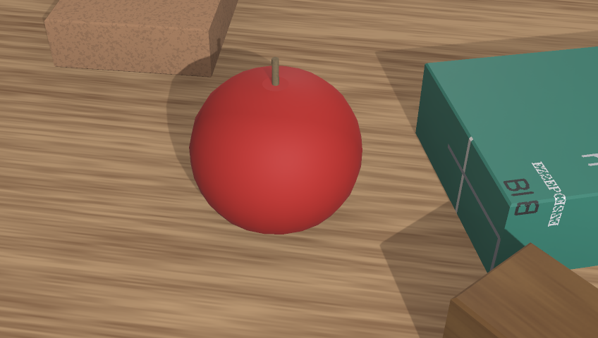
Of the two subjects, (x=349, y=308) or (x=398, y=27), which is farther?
(x=398, y=27)

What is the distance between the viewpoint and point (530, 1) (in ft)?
1.449

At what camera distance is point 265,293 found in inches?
10.72

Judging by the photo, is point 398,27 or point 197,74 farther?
point 398,27

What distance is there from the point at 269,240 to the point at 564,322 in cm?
11.6

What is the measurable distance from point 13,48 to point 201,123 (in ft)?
0.572

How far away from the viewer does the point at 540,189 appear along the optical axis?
0.260 metres

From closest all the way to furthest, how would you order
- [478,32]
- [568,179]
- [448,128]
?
[568,179] < [448,128] < [478,32]

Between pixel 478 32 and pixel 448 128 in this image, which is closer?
pixel 448 128

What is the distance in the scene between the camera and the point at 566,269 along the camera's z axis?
233 mm

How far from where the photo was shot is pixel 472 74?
313mm

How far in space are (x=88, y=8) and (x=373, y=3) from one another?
0.518 feet

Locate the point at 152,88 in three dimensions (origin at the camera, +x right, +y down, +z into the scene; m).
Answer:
(-0.070, -0.039, 0.370)

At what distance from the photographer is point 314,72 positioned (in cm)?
38.2

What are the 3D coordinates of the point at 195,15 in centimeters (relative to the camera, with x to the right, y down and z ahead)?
(-4.9, -7.3, 37.0)

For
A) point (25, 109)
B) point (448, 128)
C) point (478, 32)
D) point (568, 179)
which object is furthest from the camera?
point (478, 32)

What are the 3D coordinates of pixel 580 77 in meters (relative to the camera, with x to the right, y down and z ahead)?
(0.114, -0.037, 0.313)

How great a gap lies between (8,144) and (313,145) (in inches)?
5.98

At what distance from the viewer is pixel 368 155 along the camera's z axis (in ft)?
1.091

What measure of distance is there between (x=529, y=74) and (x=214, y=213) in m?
0.139

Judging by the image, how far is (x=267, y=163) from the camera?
257mm

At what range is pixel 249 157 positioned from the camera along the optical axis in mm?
257

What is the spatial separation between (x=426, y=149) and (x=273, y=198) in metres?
0.097
